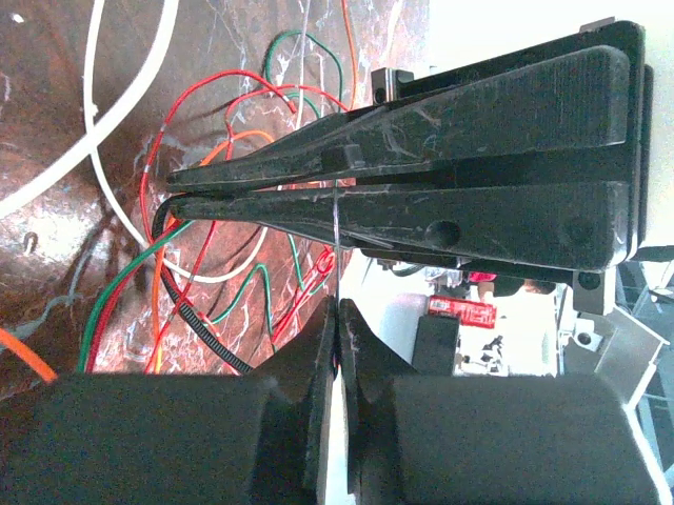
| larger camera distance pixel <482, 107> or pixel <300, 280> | Pixel <300, 280>. |
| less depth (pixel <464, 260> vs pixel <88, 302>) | Pixel <88, 302>. |
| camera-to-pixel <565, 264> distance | 0.103 meters. |
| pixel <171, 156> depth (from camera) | 0.144 meters. |
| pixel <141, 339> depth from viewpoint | 0.141 meters. |
